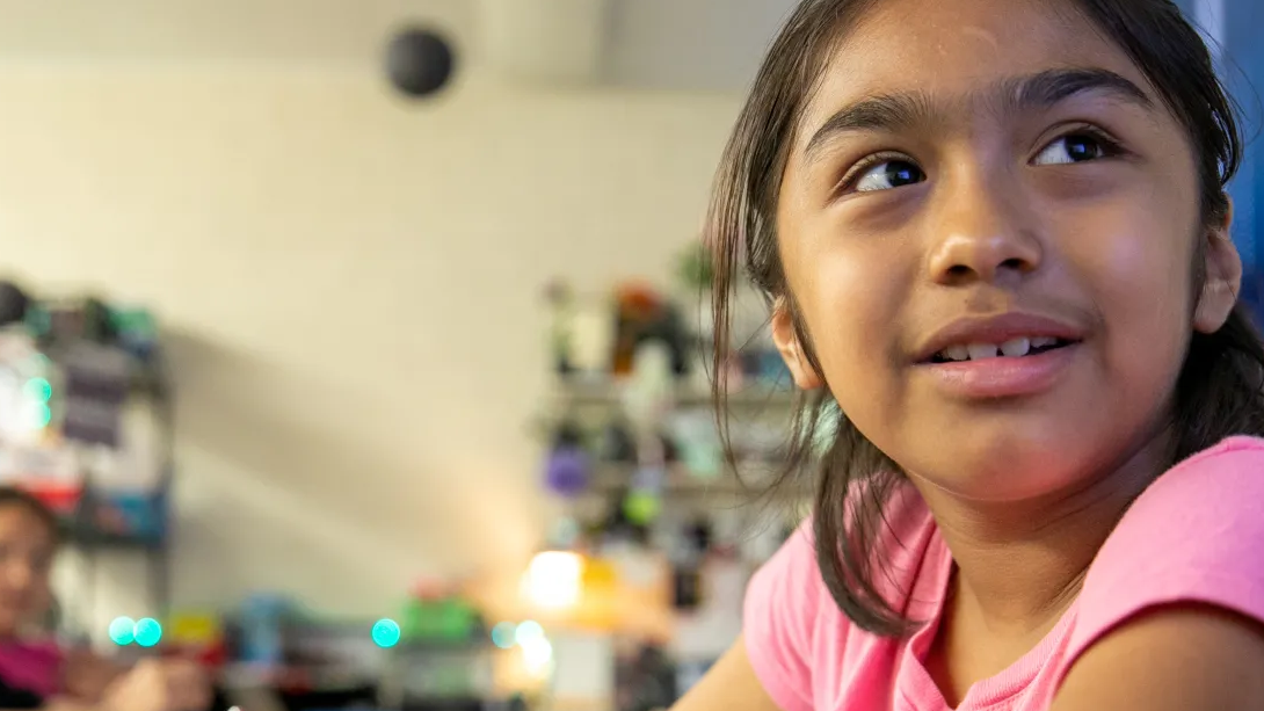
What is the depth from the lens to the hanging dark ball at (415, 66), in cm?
398.4
